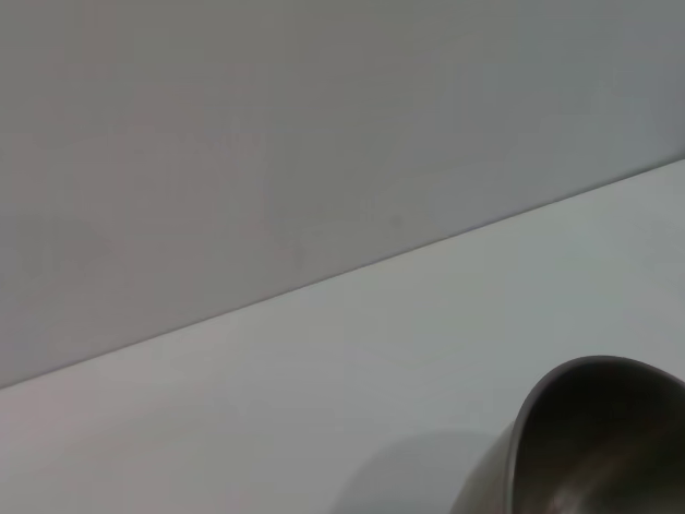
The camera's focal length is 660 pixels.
### Of the two, the surface at column 425, row 133 and the surface at column 303, row 495, which is closest to the camera?
surface at column 303, row 495

